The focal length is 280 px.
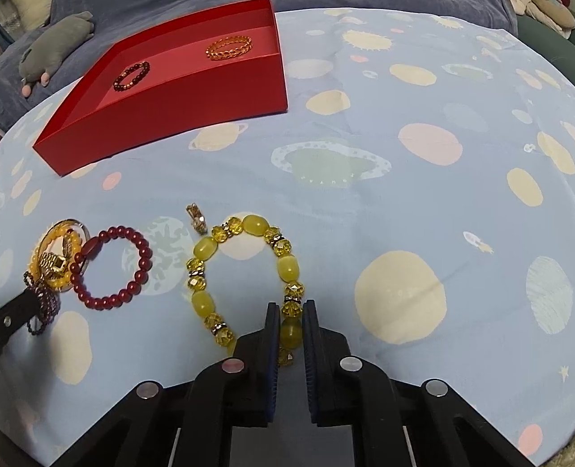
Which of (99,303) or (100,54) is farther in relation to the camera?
(100,54)

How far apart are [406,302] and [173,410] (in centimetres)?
10.7

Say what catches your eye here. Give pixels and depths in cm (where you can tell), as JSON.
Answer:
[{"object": "yellow bracelet", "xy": [245, 274]}, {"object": "red box", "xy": [183, 91], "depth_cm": 16.7}]

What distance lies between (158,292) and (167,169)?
0.298ft

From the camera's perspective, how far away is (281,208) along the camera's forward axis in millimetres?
153

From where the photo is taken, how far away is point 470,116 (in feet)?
0.594

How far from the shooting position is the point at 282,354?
11.5cm

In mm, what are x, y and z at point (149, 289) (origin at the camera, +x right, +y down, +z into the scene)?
(-76, 31, 138)

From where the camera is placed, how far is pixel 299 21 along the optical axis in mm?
317

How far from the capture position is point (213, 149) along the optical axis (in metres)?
0.185

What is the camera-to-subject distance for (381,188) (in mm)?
152

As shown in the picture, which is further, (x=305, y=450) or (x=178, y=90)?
(x=178, y=90)

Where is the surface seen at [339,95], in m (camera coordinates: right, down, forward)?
(0.041, -0.112, 0.202)

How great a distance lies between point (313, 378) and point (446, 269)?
0.094 m

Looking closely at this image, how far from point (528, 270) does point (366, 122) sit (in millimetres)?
147

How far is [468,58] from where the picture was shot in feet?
0.784

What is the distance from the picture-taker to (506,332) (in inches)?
4.02

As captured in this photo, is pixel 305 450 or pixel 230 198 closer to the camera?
pixel 305 450
